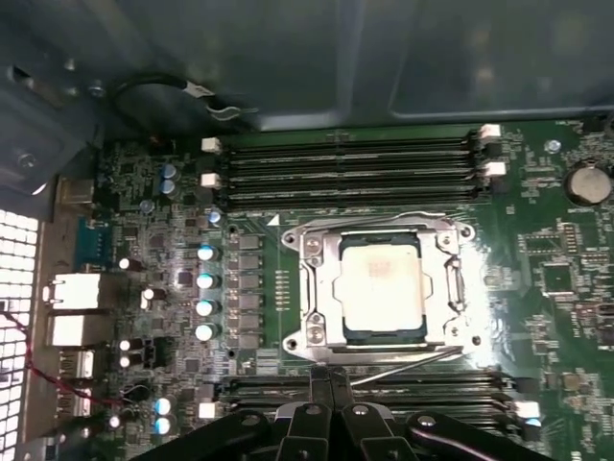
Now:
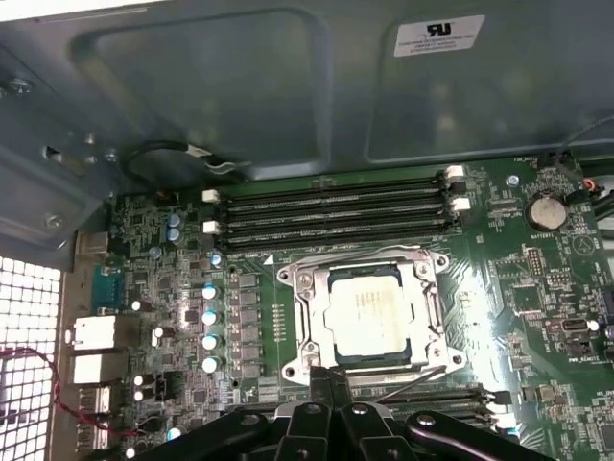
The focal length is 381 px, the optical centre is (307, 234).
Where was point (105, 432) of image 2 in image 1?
[87, 399]
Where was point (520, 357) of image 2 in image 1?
[545, 342]
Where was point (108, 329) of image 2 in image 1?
[92, 288]
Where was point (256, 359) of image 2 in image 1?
[255, 329]
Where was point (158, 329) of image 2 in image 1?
[148, 291]
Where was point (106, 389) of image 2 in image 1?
[89, 353]
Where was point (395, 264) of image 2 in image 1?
[415, 233]
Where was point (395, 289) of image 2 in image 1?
[413, 260]
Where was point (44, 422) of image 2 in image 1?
[18, 386]
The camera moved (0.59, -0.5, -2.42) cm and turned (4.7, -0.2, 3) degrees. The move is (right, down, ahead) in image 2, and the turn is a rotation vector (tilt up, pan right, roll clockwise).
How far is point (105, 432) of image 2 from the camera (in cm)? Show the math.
In image 1: (87, 399)
Lens distortion: small
Corrected for the turn = (87, 399) rotated by (-4.7, 0.2, -3) degrees = (90, 449)
Shift in y = 449 − 432 = 17 px
Pixels from centre = 449 − 234 = 215 px
Depth = (focal length × move down − pixels from centre × move ahead) ÷ shift = (381 × (-0.5) − 215 × (-2.42)) ÷ 17 = (-190.5 − (-520.3)) ÷ 17 = 329.8 ÷ 17 = 19.4 cm
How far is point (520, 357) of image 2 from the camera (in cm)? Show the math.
In image 1: (545, 342)
Lens distortion: small
Corrected for the turn = (545, 342) rotated by (-4.7, 0.2, -3) degrees = (559, 364)
Shift in x = 559 − 520 = 39 px
Pixels from centre = 559 − 307 = 252 px
Depth = (focal length × move right − pixels from centre × move ahead) ÷ shift = (381 × 0.59 − 252 × (-2.42)) ÷ 39 = (224.79 − (-609.84)) ÷ 39 = 834.63 ÷ 39 = 21.4 cm
